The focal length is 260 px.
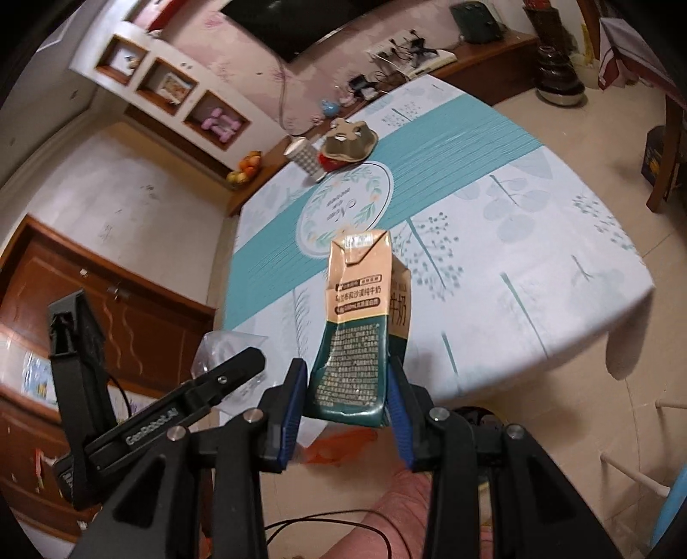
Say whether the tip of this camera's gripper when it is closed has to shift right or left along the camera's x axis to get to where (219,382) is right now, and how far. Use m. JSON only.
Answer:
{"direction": "left", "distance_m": 0.073}

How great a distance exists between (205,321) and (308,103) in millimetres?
1977

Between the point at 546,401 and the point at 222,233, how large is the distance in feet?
10.02

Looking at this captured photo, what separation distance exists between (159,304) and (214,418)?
3.519 ft

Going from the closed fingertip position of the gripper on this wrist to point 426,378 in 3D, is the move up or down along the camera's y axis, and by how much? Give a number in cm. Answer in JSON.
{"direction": "down", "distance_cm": 4.3}

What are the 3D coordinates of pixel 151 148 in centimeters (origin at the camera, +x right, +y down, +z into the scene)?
(-225.9, -172.7, 208.2)

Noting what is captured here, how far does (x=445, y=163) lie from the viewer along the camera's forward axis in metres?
0.32

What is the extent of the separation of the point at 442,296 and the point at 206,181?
11.192 feet

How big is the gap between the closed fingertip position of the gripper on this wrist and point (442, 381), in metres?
0.14

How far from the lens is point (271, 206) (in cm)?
60.3

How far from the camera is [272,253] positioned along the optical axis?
1.667 feet

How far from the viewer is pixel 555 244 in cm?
19.4

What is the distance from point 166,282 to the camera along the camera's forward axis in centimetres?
191.5

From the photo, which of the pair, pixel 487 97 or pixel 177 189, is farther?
pixel 177 189

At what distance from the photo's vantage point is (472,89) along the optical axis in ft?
3.28

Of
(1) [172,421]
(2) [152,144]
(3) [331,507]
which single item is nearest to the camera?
(1) [172,421]

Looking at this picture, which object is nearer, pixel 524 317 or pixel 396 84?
pixel 524 317

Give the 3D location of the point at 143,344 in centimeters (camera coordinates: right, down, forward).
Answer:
(-160.7, 38.8, 162.1)

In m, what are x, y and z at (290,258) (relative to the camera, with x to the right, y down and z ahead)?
(-0.095, -0.067, 0.456)

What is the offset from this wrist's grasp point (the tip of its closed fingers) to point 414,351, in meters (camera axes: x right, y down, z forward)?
(0.069, 0.019, 0.126)

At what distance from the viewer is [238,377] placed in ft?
0.48

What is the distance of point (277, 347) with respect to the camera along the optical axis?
0.39 meters

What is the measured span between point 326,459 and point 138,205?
8.489ft

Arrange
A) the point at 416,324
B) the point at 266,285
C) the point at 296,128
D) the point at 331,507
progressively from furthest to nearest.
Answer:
the point at 296,128
the point at 331,507
the point at 266,285
the point at 416,324

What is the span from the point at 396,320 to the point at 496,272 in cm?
16.5

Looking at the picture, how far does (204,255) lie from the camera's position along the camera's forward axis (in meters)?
2.38

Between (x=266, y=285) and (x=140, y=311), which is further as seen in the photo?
(x=140, y=311)
